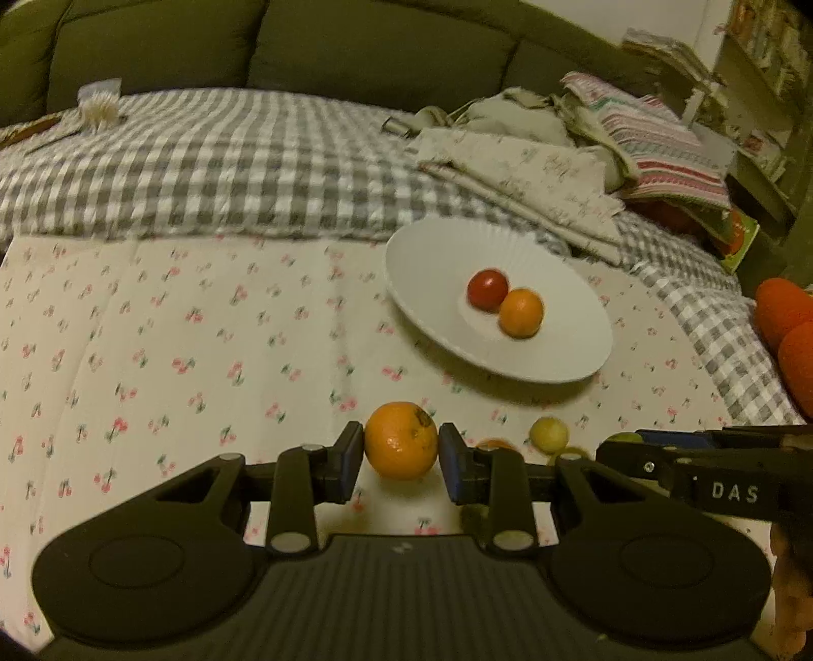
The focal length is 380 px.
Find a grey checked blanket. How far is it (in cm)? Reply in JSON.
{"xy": [202, 168], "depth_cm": 31.7}
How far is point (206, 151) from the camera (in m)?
0.326
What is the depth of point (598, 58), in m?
0.718
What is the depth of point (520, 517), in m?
0.068
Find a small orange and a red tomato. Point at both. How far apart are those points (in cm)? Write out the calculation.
Small orange: pixel (520, 313), depth ≈ 30.3 cm
Red tomato: pixel (487, 288), depth ≈ 31.9 cm
Offset in the image plane ≈ 3.3 cm
Depth offset = 31.9 − 30.3 = 1.6 cm
Total distance = √(offset in the image plane² + depth offset²) = √(3.3² + 1.6²) = 3.7 cm
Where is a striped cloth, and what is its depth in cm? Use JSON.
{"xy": [655, 137], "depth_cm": 51.8}
